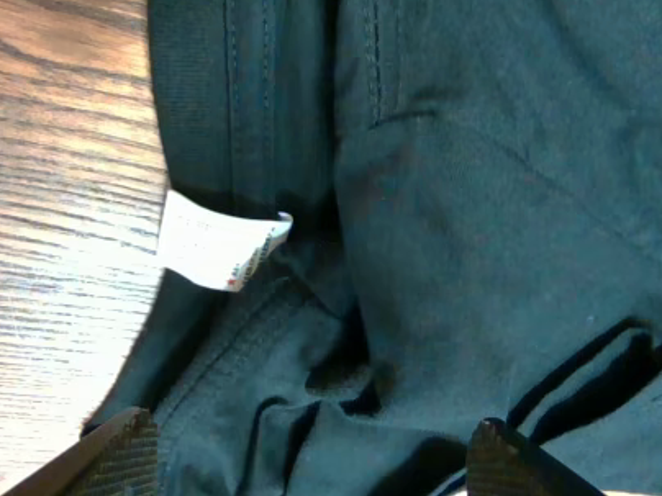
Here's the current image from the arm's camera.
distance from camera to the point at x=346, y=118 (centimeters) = 13.5
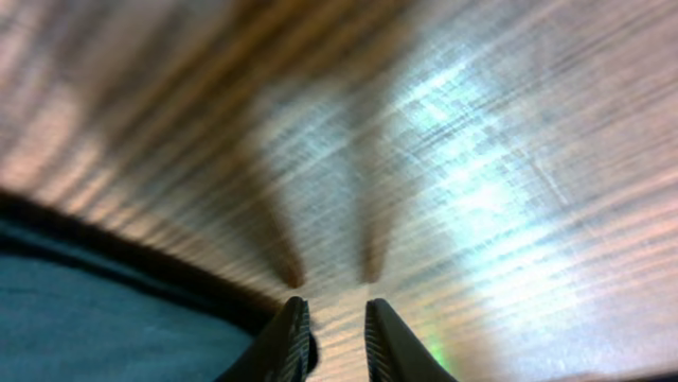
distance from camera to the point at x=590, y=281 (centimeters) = 10.9
